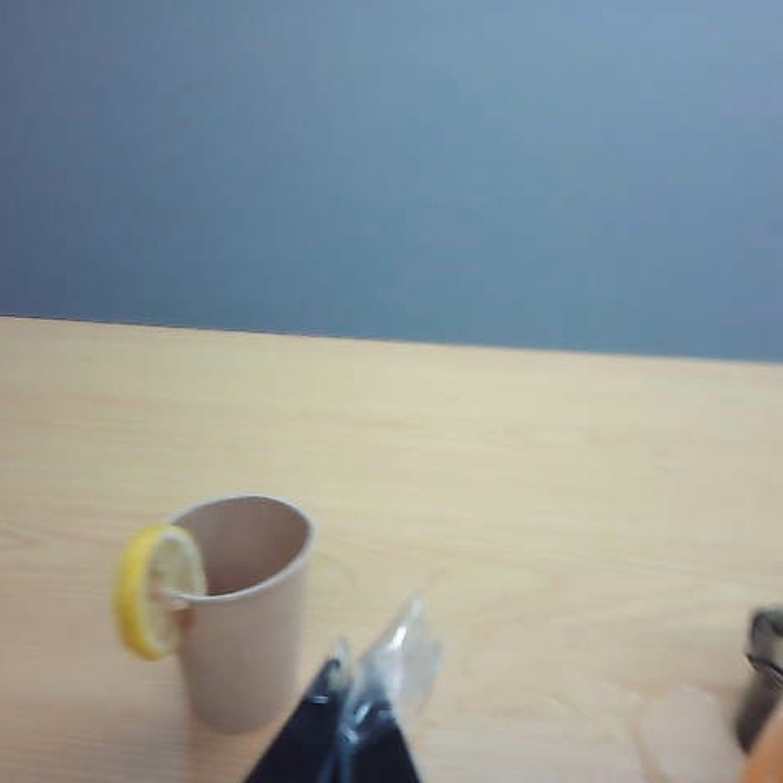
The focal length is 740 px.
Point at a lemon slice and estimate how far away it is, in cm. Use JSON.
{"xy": [155, 589], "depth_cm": 29.7}
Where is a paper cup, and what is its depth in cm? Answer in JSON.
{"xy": [248, 614], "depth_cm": 31.7}
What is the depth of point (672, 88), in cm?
66.7
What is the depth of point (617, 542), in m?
0.493
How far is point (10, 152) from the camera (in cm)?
75.5
